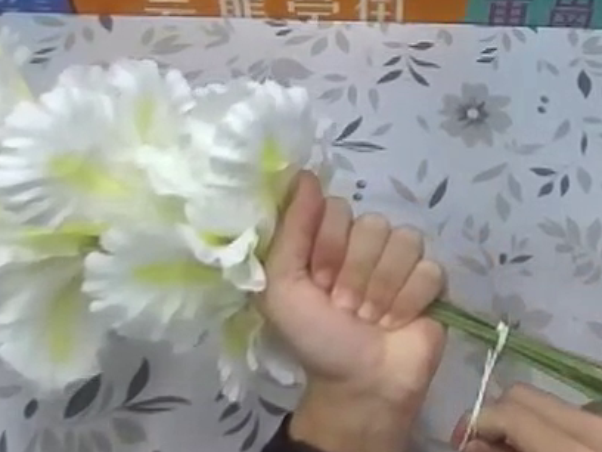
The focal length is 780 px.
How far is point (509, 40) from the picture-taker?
0.74 m

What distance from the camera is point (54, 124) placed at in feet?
1.19

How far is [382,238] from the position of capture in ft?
1.29

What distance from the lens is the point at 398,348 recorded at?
0.38 m

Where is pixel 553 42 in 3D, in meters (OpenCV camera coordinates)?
(0.250, -0.182, 0.732)

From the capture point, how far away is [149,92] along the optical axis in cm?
42.3

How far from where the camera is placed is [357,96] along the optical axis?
0.71 m

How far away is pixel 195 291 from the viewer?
1.307 feet

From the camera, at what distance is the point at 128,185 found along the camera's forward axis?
390 millimetres

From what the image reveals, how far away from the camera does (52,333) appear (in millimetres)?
431
